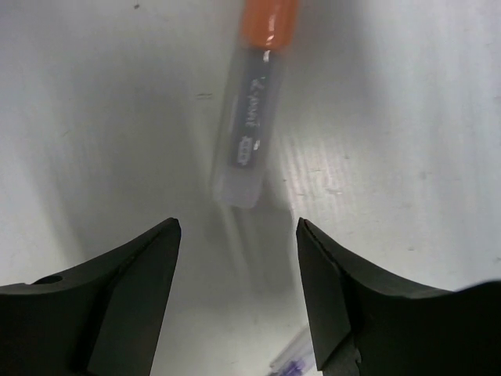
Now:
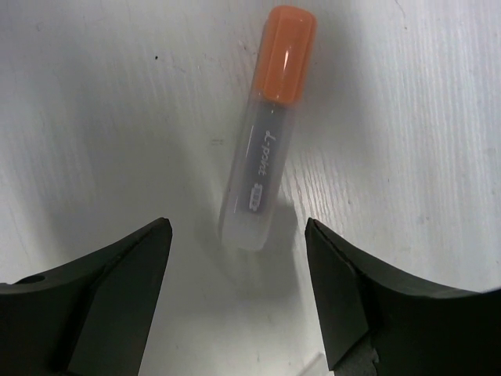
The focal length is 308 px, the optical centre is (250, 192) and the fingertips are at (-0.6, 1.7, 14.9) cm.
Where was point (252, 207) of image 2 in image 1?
[241, 162]
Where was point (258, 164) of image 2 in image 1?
[245, 116]
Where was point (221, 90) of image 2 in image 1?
[206, 38]
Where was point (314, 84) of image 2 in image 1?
[305, 27]
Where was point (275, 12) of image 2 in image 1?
out of view
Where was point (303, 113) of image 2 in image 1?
[293, 59]
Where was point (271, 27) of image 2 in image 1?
out of view
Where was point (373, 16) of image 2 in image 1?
out of view
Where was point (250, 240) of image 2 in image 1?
[241, 197]
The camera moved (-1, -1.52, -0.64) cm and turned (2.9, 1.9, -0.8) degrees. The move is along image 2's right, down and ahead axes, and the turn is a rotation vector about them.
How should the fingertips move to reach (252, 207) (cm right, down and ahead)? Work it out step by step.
In image 1: (241, 162)
Lens distortion: small
Without the rotation = (241, 162) rotated by (-2.9, -1.9, 0.8) degrees = (231, 177)
Disparity in y = 177 − 207 = -30 px
Pixels from centre = 177 − 192 = -15 px
Depth = (focal length × move down − pixels from centre × move ahead) ÷ disparity = (308 × (-1.52) − (-15) × (-0.64)) ÷ (-30) = (-468.16 − 9.6) ÷ (-30) = -477.76 ÷ (-30) = 15.9 cm
Right of the camera = (x − centre x) × depth ÷ focal length = (252 − 250) × 15.9 ÷ 308 = 0.1 cm
Down from the camera = (y − centre y) × depth ÷ focal length = (207 − 192) × 15.9 ÷ 308 = 0.8 cm
From the fingertips = (right, down, depth) − fingertips = (0.1, 0.8, 15.9) − (-0.6, 1.7, 14.9) = (0.7, -0.9, 1.0) cm
If I closed now, would that point be between the fingertips? maybe
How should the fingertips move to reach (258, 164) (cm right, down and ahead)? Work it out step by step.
In image 1: (245, 116)
Lens distortion: small
Without the rotation = (245, 116) rotated by (-2.9, -1.9, 0.8) degrees = (236, 132)
Disparity in y = 132 − 164 = -32 px
Pixels from centre = 132 − 192 = -60 px
Depth = (focal length × move down − pixels from centre × move ahead) ÷ disparity = (308 × (-1.52) − (-60) × (-0.64)) ÷ (-32) = (-468.16 − 38.4) ÷ (-32) = -506.56 ÷ (-32) = 15.8 cm
Right of the camera = (x − centre x) × depth ÷ focal length = (258 − 250) × 15.8 ÷ 308 = 0.4 cm
Down from the camera = (y − centre y) × depth ÷ focal length = (164 − 192) × 15.8 ÷ 308 = -1.4 cm
From the fingertips = (right, down, depth) − fingertips = (0.4, -1.4, 15.8) − (-0.6, 1.7, 14.9) = (1.0, -3.1, 0.9) cm
If I closed now, would that point be between the fingertips? no
